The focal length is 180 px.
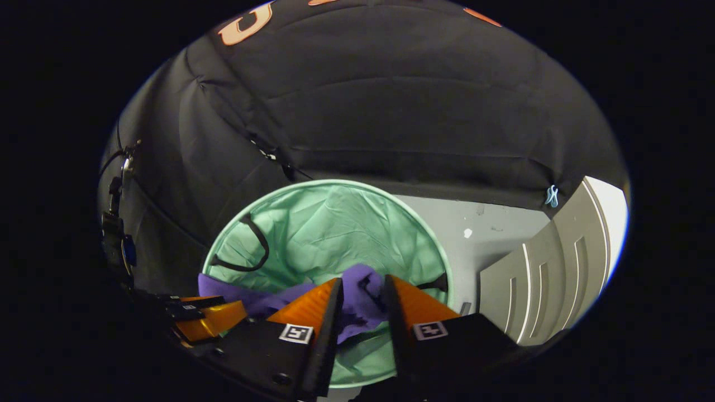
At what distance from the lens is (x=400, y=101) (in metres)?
0.52

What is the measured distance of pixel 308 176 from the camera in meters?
0.98

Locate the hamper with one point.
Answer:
(335,223)

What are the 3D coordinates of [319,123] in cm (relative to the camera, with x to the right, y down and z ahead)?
(-16.3, -37.9, 64.7)

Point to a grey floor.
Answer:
(486, 234)

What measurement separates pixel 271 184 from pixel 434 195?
898 mm

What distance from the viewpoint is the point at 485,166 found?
0.70m

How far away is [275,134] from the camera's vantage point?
713 mm

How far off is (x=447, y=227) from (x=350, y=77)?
37.21 inches

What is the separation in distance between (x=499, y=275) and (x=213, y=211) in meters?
1.22

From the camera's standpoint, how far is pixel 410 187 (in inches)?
38.13

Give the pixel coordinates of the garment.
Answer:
(357, 293)

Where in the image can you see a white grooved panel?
[537,285]

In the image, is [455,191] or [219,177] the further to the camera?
[455,191]

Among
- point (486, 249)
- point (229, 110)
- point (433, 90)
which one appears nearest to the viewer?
point (433, 90)

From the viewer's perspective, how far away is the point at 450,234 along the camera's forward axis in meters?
0.90

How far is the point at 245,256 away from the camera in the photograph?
29.8 centimetres

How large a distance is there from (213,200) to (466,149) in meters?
1.12

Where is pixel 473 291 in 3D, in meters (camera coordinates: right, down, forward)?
(0.575, 0.497, 0.673)

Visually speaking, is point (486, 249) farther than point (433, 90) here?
Yes

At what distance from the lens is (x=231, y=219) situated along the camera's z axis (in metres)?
0.66
